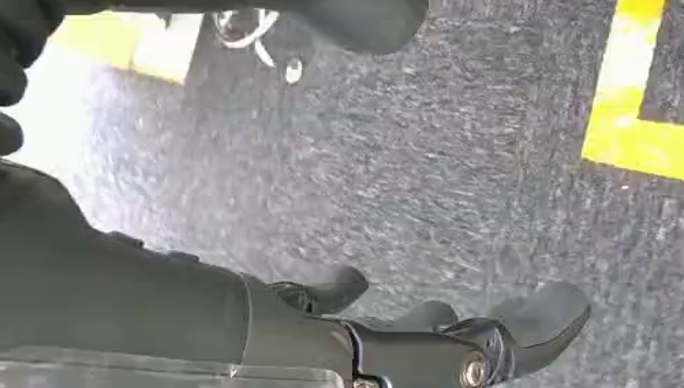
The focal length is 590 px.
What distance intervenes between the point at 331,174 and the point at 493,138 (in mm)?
348

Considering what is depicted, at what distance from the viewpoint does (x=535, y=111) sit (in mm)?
772

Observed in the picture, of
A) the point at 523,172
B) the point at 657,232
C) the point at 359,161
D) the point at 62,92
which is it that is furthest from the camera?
the point at 62,92

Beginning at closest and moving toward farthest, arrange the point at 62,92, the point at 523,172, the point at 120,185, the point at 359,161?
the point at 523,172 → the point at 359,161 → the point at 120,185 → the point at 62,92

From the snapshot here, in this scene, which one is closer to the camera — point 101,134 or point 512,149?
point 512,149

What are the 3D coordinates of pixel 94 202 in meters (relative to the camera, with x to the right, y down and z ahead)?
(-0.708, 0.021, 1.843)

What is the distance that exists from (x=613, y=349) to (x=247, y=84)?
0.946 metres

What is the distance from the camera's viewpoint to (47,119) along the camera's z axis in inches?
88.10

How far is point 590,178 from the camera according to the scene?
27.46 inches

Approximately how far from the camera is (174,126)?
1.544m

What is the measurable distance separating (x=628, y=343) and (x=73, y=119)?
188.7 centimetres

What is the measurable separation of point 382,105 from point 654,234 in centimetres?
50.8

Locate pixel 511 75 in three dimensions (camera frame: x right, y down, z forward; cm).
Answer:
(24.1, -16.8, 80.9)

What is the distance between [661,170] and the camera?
63.2cm

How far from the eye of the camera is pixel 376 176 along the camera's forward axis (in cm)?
99.1

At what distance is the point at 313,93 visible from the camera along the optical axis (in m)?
1.145

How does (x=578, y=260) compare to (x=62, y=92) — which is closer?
(x=578, y=260)

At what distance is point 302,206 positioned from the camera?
1124 mm

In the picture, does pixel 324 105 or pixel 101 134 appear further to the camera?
pixel 101 134

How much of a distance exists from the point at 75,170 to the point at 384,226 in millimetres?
1366

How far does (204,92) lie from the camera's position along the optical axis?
4.789 ft

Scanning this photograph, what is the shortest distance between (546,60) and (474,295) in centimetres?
33.8

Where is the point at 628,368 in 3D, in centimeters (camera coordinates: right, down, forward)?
(32.2, 19.7, 63.5)
